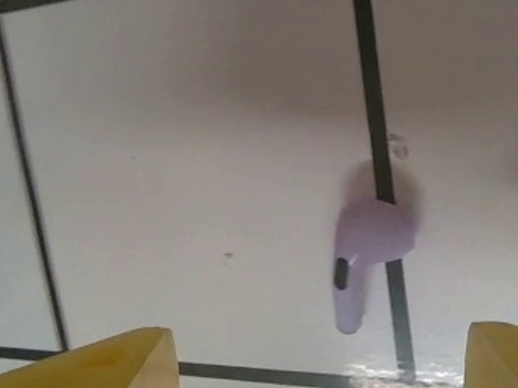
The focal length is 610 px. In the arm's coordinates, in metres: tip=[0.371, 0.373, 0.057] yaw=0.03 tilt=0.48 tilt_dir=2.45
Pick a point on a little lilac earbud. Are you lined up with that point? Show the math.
Little lilac earbud: at (365, 246)
Spot straight below the gripper: (387, 264)
Error right in the picture ≈ -0.004 m
Error up in the picture ≈ 0.004 m
Picture right, in the arm's axes = (cos(yaw), sin(yaw)) = (cos(0.03), sin(0.03)) = (1.000, 0.030)
Picture up, in the arm's axes = (-sin(yaw), cos(yaw)) = (-0.030, 1.000)
Move = error right × picture right + error up × picture up = -0.004 × (1.000, 0.030) + 0.004 × (-0.030, 1.000) = (-0.004, 0.004) m
New position = tip + move = (0.371, 0.373) + (-0.004, 0.004) = (0.367, 0.377) m
Length of the move = √((-0.004)² + 0.004²) = 0.006 m
Lined up (within 0.02 m)? 0.006 < 0.02, so yes
